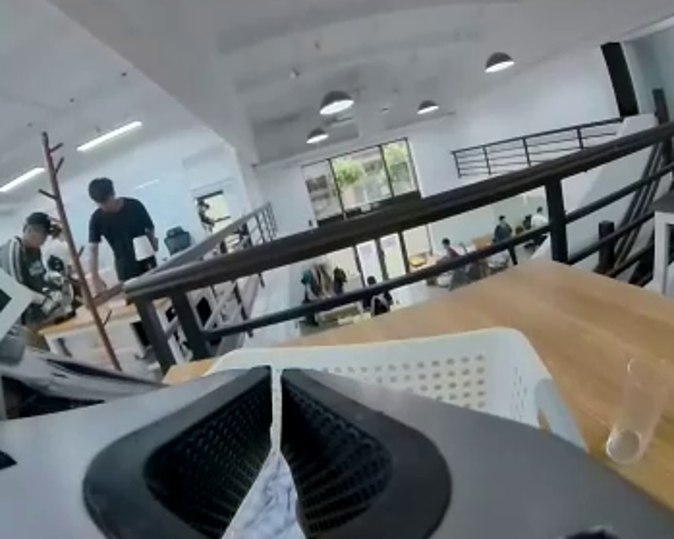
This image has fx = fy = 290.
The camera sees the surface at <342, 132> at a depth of 6.4 m.
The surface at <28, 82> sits 1.9 m from the camera.
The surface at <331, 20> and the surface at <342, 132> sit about 3.1 m from each other.
